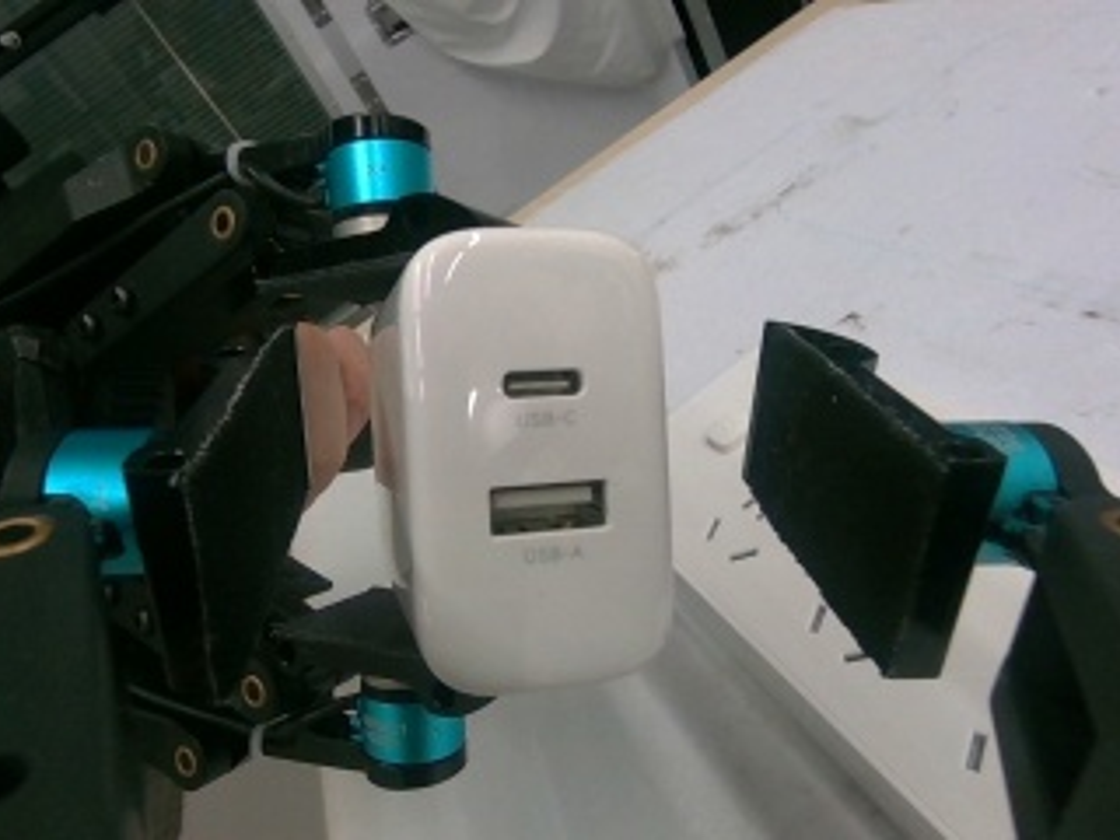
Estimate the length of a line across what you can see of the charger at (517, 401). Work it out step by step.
Real size ≈ 4.9 cm
Edges: (508, 228), (532, 689)
Size in the image = √((532 − 508)² + (689 − 228)²) = 462 px
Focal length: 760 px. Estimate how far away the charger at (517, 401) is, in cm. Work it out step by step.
Depth = focal length × real size ÷ size in the image = 760 × 4.9 ÷ 462 = 8.1 cm
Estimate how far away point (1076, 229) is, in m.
0.269
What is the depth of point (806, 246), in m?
0.349
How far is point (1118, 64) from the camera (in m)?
0.327
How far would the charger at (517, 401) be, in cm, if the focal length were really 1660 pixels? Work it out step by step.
Depth = focal length × real size ÷ size in the image = 1660 × 4.9 ÷ 462 = 17.6 cm
